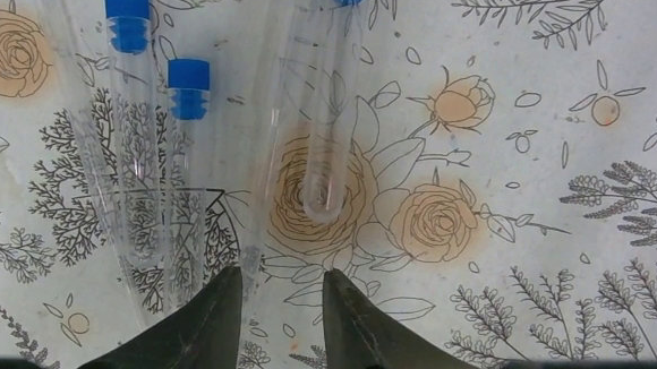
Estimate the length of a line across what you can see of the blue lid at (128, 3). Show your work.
Real span: about 1.2 cm
Endpoints: (105, 3), (148, 3)
Apparent span = 148 - 105 = 43 px
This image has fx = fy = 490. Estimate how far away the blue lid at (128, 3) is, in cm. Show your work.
Depth = focal length * real span / apparent span = 490 * 1.2 / 43 = 13.7 cm
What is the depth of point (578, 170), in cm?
16.0
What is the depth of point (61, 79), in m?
0.155
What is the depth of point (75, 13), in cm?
15.2
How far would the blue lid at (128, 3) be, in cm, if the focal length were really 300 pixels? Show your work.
Depth = focal length * real span / apparent span = 300 * 1.2 / 43 = 8.4 cm
